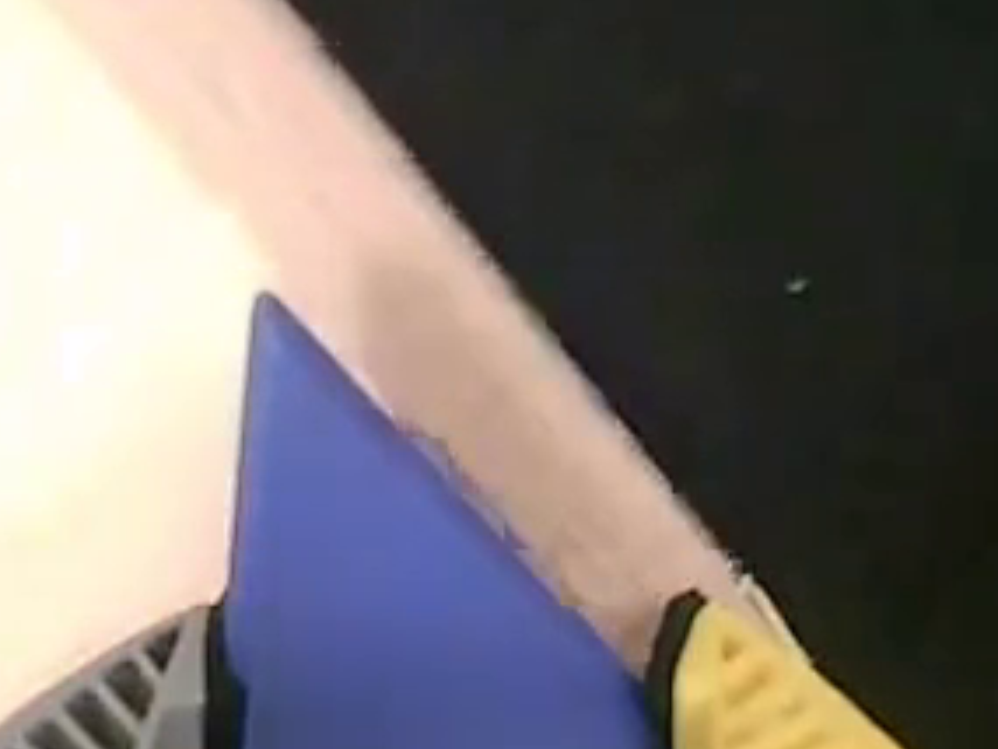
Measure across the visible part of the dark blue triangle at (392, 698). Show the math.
Physical size: about 3.2 cm
Edges: (237, 691), (646, 711)
Size in the image = sqrt((646 - 237)^2 + (711 - 691)^2) = 409 px
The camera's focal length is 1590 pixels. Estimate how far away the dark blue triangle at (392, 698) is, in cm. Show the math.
Distance = focal length * physical size / size in the image = 1590 * 3.2 / 409 = 12.4 cm
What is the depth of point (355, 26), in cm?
12.3
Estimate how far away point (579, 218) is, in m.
0.13
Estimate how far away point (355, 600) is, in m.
0.12
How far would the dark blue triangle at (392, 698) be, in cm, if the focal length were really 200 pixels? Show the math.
Distance = focal length * physical size / size in the image = 200 * 3.2 / 409 = 1.6 cm
